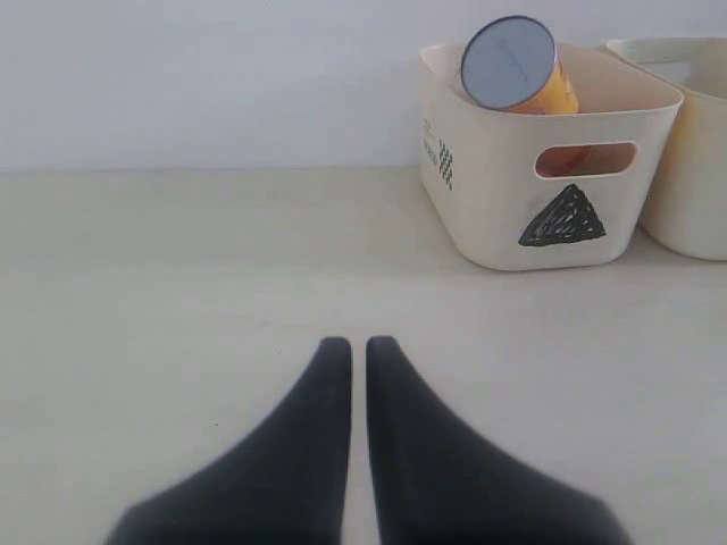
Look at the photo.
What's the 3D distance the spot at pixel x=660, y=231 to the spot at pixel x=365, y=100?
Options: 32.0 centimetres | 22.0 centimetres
32.0 centimetres
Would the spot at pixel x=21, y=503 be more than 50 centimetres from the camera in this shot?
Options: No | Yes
No
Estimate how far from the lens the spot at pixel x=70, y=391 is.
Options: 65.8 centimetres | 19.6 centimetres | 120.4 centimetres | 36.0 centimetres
36.0 centimetres
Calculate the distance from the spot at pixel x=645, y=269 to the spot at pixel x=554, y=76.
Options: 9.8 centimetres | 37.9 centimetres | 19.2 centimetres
19.2 centimetres
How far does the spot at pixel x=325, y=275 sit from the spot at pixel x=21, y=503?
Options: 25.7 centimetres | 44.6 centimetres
25.7 centimetres
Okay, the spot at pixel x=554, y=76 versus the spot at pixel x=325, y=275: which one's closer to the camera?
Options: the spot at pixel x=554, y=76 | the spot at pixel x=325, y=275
the spot at pixel x=554, y=76
